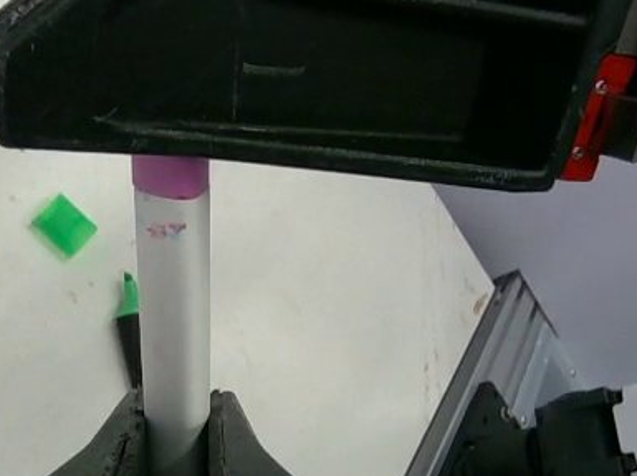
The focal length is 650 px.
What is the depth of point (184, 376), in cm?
11.3
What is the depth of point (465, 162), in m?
0.098
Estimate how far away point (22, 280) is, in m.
0.356
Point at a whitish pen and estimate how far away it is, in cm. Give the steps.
Position in the image: (176, 306)
Endpoints: (143, 376), (209, 376)
Apparent size = 209 - 143 = 66 px
True size: about 1.2 cm
Depth = focal length * true size / apparent size = 650 * 1.2 / 66 = 11.8 cm
